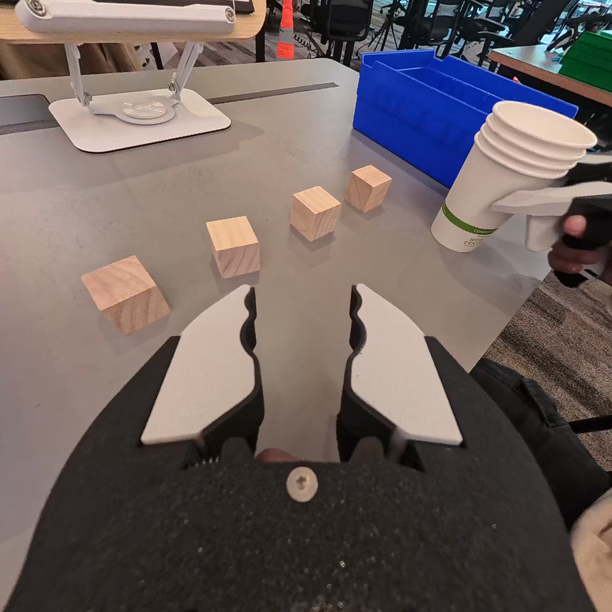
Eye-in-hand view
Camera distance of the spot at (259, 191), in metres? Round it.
0.34 metres
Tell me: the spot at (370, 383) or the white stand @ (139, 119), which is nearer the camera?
the spot at (370, 383)
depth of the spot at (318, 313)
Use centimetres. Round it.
25 centimetres
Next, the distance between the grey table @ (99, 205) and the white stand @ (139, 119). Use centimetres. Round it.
19 centimetres
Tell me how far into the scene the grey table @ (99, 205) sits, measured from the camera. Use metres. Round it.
0.29 metres
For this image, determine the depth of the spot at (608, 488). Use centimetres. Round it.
33 centimetres
